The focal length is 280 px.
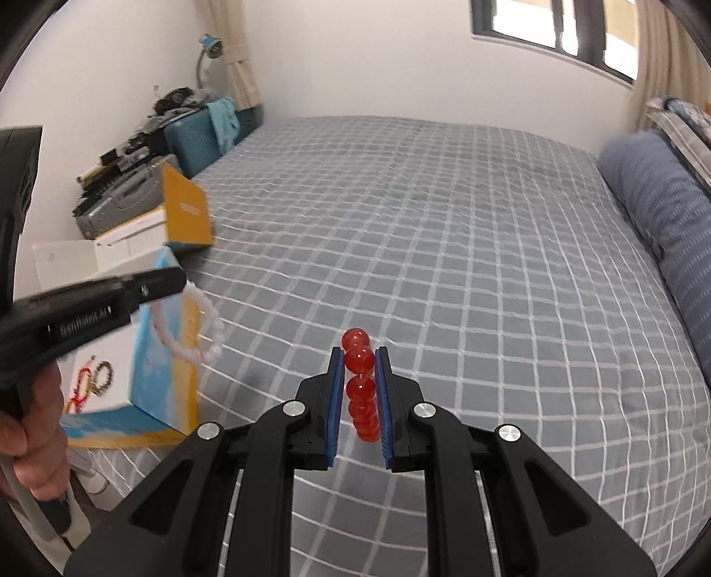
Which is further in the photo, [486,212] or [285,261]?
[486,212]

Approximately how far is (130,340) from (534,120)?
1.350m

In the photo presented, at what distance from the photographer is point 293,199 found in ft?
2.070

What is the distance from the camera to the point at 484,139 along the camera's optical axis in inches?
30.35

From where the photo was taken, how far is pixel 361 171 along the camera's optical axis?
2.352ft

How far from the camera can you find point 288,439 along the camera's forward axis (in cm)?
6.6

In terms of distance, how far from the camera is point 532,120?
0.751 meters

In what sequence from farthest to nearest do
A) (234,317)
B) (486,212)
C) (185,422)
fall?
(486,212) → (234,317) → (185,422)

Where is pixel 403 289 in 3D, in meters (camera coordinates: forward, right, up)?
(0.385, 0.067, -0.002)

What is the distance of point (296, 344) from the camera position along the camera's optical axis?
12.95 inches

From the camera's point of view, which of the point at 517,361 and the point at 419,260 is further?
the point at 419,260

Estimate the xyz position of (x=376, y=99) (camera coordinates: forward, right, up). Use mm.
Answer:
(932, 81, 771)

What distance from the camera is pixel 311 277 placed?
41.7 cm

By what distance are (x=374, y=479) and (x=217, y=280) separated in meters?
0.382

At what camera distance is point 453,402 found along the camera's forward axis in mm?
256

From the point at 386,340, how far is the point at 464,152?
2.332ft

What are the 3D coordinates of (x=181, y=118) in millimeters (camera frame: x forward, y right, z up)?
(783, -695, 672)

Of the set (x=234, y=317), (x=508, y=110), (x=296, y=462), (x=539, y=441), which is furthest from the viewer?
(x=508, y=110)

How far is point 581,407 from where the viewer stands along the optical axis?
21.8 cm

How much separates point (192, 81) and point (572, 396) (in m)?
1.698

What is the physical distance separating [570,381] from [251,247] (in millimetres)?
554

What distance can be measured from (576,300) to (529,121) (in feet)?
2.791

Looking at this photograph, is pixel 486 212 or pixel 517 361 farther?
pixel 486 212
